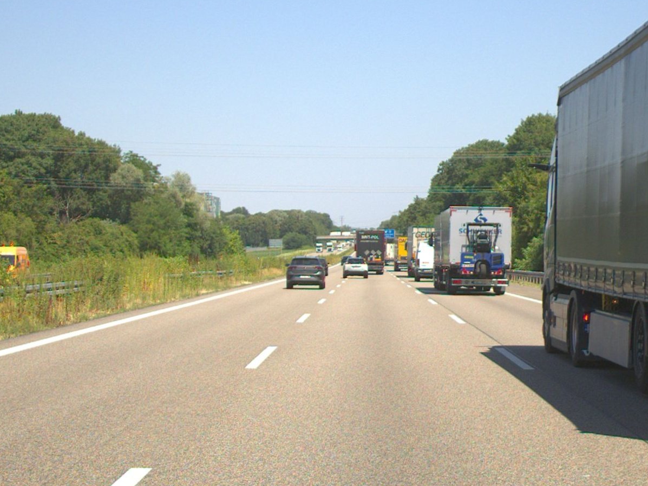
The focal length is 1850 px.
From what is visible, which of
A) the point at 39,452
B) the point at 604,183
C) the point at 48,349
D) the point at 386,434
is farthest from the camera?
the point at 48,349

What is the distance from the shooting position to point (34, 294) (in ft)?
125

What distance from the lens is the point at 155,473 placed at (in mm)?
13072

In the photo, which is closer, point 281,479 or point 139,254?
point 281,479

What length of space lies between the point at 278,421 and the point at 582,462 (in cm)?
404

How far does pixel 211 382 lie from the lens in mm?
22698

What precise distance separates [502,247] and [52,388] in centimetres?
5315

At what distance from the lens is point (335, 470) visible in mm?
13425

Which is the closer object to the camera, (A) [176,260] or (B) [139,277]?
(B) [139,277]

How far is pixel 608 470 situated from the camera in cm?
1354

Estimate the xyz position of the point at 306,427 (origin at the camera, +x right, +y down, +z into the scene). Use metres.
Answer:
(-0.16, 1.66, 16.83)

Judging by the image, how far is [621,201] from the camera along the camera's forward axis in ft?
73.9

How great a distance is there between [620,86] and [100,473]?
11838 mm

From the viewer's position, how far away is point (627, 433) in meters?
16.4

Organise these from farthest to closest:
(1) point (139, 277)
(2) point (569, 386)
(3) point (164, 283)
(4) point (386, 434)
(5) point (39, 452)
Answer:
(3) point (164, 283)
(1) point (139, 277)
(2) point (569, 386)
(4) point (386, 434)
(5) point (39, 452)

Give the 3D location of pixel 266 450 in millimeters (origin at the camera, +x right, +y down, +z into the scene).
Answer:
(-459, 1646, 14862)

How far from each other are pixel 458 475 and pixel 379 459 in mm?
1105

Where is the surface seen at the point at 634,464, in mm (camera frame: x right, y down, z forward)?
(2349, 1659, 13930)

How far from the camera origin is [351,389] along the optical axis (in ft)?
71.0

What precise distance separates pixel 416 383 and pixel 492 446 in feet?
24.5

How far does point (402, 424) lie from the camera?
56.5ft

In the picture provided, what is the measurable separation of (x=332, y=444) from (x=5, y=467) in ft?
9.50

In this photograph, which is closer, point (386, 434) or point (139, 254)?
point (386, 434)
